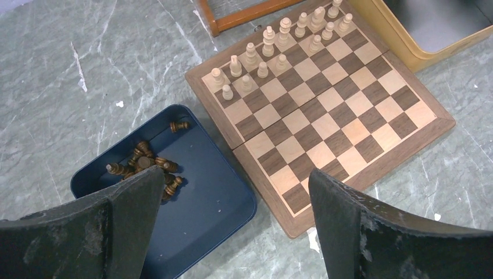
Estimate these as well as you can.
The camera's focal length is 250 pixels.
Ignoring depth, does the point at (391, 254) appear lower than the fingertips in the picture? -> Yep.
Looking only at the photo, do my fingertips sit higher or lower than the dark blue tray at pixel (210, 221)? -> Higher.
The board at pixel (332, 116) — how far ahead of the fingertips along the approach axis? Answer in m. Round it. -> 0.18
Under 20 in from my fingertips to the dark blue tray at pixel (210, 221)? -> Yep.
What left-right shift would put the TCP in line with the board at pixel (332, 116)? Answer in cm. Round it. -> right 13
